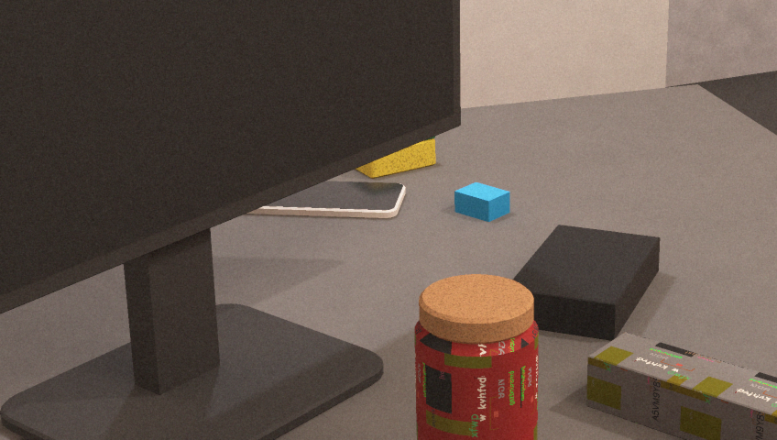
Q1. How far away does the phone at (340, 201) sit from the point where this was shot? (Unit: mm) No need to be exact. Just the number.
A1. 1374

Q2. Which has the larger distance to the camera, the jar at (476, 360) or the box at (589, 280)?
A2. box

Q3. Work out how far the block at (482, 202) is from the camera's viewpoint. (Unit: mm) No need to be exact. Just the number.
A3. 1340

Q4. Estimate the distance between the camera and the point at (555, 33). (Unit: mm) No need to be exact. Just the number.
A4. 2590

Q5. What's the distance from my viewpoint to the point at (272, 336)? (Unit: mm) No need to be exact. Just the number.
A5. 1121

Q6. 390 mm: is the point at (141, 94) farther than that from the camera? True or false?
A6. True.

